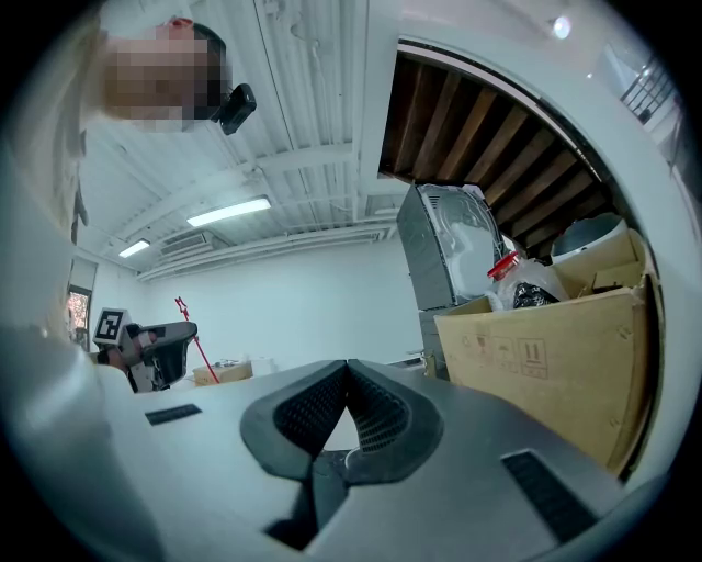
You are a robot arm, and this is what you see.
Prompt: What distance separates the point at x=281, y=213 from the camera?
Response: 240.5 centimetres

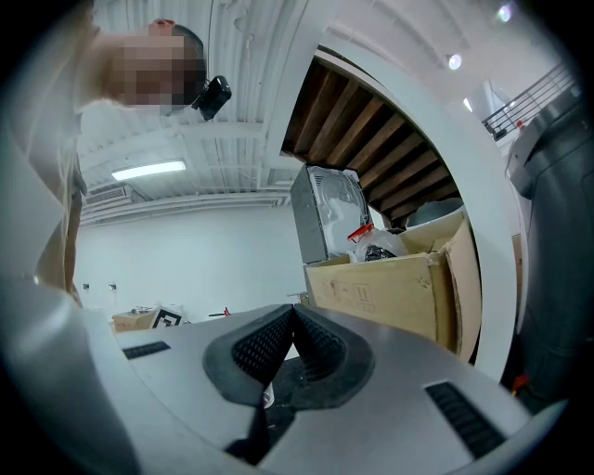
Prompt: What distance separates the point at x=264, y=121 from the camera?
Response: 126.4 centimetres

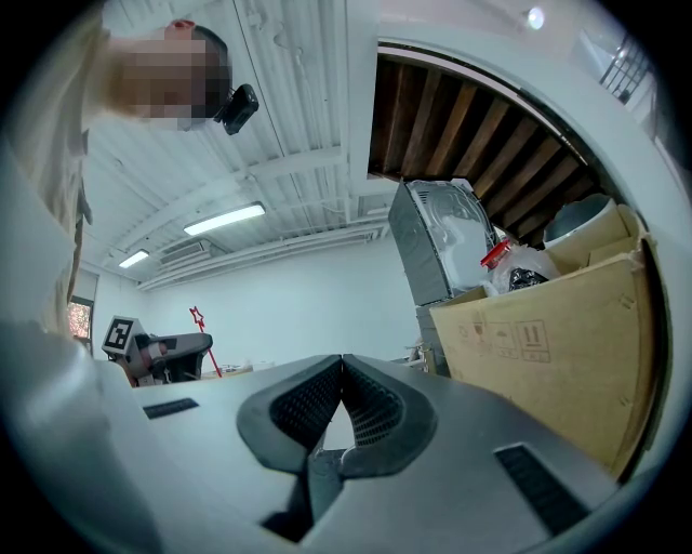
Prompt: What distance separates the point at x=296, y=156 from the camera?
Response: 149.9 centimetres

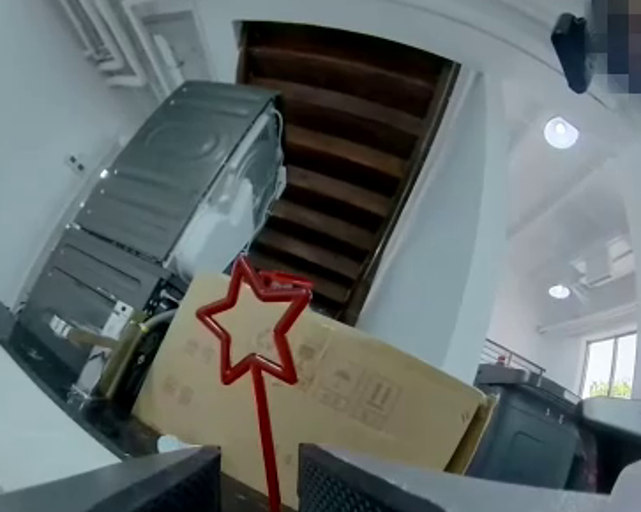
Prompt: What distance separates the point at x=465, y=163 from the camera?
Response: 112.0 centimetres

